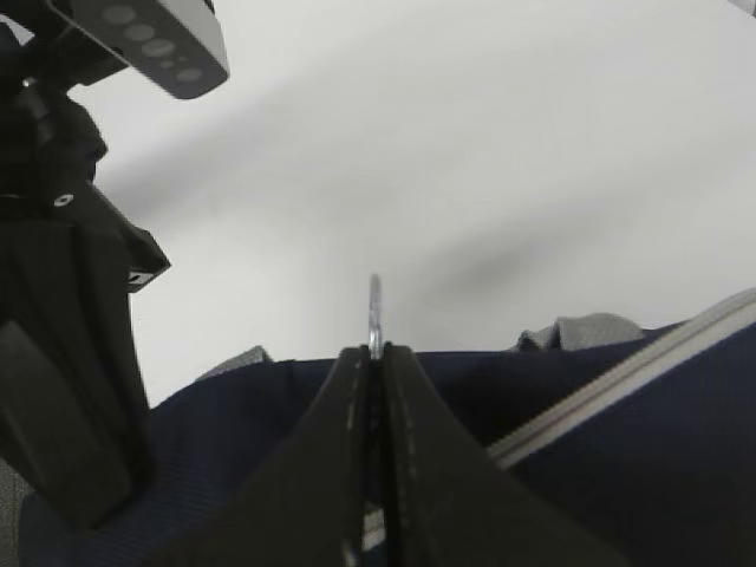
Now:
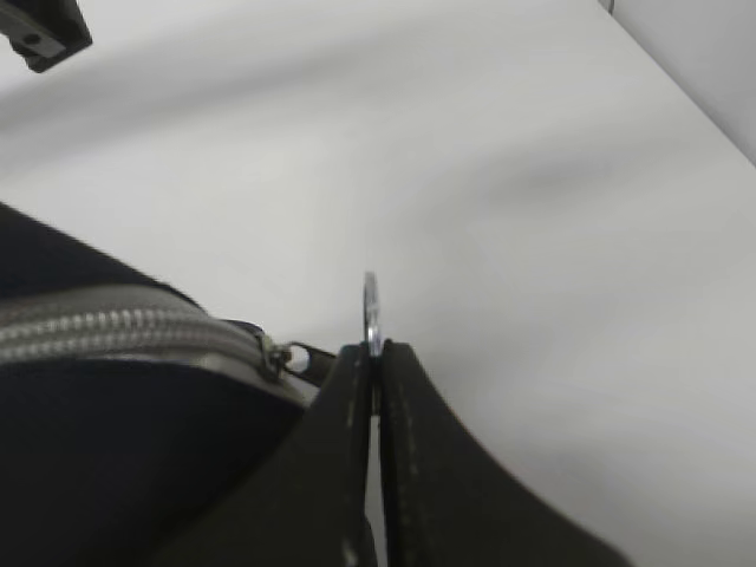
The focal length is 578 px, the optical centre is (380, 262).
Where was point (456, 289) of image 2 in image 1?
[709, 278]
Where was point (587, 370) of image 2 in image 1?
out of view
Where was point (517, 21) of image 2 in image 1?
[669, 42]
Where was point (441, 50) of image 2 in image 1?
[606, 76]
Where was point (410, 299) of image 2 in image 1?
[669, 292]
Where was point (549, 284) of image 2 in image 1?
out of view
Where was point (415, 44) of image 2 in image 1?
[578, 74]
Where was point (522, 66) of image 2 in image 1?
[690, 81]
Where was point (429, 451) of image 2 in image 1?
on the gripper
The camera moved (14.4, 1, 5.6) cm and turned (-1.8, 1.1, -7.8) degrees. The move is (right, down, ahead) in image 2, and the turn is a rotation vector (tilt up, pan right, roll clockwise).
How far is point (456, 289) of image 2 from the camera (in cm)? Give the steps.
In image 1: (709, 278)
Lens distortion: small
With the camera's turn undone = (709, 278) rotated by (1.8, -1.1, 7.8) degrees = (690, 303)
Shift in x = 690 − 456 = 234 px
Pixels from centre = 690 − 380 = 310 px
Depth = (focal length × move right − pixels from centre × move ahead) ÷ shift = (578 × 14.4 − 310 × 5.6) ÷ 234 = (8323.2 − 1736) ÷ 234 = 6587.2 ÷ 234 = 28.2 cm
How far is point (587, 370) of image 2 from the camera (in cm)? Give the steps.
In image 1: out of view, so can't triangulate
Depth ≈ 25.0 cm
